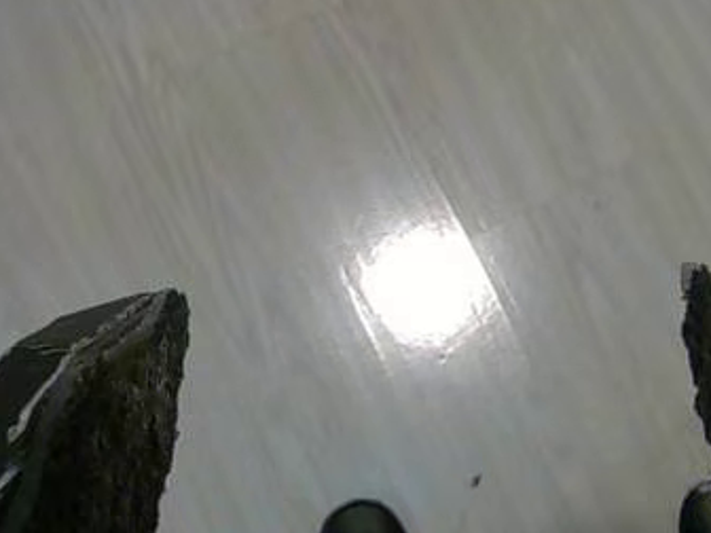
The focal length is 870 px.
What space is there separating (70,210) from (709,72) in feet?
1.734

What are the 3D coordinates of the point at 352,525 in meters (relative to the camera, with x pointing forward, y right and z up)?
(0.625, -0.003, -0.184)

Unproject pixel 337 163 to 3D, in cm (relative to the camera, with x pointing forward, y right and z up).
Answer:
(67.5, -1.5, 8.1)

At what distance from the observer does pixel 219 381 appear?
0.640 meters

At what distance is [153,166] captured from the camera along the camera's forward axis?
66.5 centimetres

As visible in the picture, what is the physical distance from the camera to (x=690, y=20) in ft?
2.365

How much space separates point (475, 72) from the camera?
2.284 ft

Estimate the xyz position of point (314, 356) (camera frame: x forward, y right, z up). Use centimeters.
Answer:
(64.8, -3.2, -6.6)

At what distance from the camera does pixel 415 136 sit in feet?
2.242

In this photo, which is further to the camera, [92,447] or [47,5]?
[47,5]

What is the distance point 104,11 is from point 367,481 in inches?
16.57

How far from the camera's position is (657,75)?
2.322ft

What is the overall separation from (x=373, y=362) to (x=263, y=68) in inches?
9.77

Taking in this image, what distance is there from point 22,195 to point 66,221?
0.131 feet

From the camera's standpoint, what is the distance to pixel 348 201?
0.670 meters

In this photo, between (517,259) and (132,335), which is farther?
(517,259)

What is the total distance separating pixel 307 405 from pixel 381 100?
24.5 cm

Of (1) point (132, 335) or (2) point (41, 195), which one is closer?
(1) point (132, 335)

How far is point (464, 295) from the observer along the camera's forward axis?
2.176 ft

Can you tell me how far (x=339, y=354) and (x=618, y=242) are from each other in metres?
0.236

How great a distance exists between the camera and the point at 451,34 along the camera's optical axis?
27.56 inches
